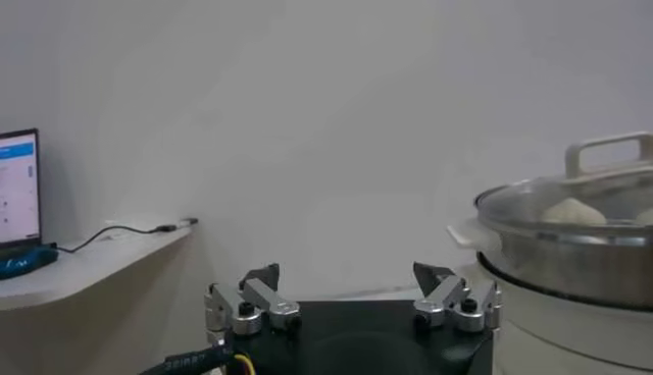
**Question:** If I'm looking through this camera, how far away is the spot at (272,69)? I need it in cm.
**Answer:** 68.2 centimeters

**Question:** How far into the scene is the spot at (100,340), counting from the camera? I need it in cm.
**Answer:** 78.0 centimeters

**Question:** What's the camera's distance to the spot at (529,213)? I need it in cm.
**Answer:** 47.3 centimeters

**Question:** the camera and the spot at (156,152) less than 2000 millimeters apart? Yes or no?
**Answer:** Yes

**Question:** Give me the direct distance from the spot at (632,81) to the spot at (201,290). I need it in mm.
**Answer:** 978 millimeters

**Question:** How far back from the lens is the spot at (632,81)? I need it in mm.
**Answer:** 637 millimeters

